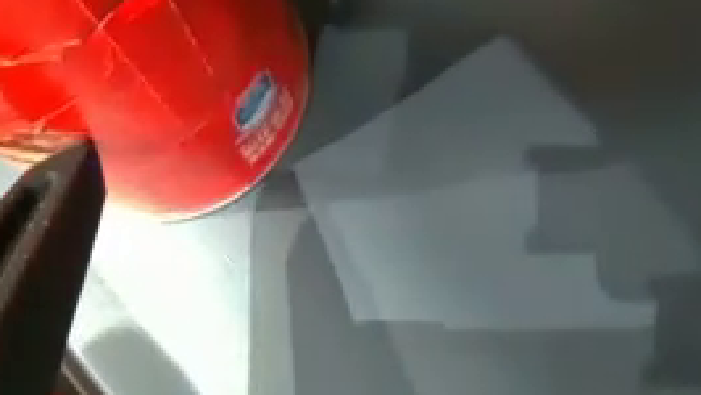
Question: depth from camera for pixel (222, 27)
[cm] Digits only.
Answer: 14.1

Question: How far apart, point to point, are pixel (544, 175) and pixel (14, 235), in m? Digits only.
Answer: 0.133

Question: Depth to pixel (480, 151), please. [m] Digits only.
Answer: 0.205

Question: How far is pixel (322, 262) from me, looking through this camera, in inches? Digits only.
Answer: 7.9

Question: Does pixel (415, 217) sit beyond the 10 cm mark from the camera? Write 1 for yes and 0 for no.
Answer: 1

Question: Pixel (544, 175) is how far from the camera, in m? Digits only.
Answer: 0.203

